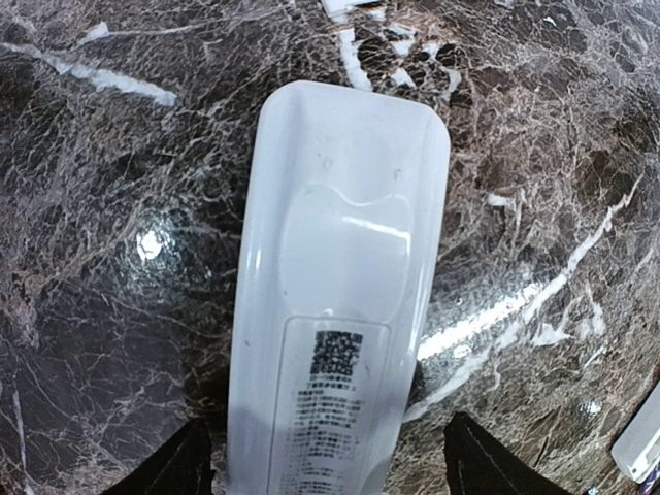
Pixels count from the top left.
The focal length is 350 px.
what depth is point (x=160, y=90) at
Report lengths in cm. About 8.9 cm.
How far is point (x=403, y=337) from point (x=57, y=480)? Report lengths in cm. About 15.1 cm.
How far from the camera would you say point (x=57, y=480) is? Report lengths in cm. About 9.6 cm.
Distance from camera to point (x=338, y=391): does it exceed 5.3 cm? Reply YES or NO. YES.
please estimate depth for point (x=403, y=337)
Report lengths in cm. About 8.2 cm.
What is the distance between the camera and point (x=195, y=440)? Report lengths in cm. About 8.1 cm.
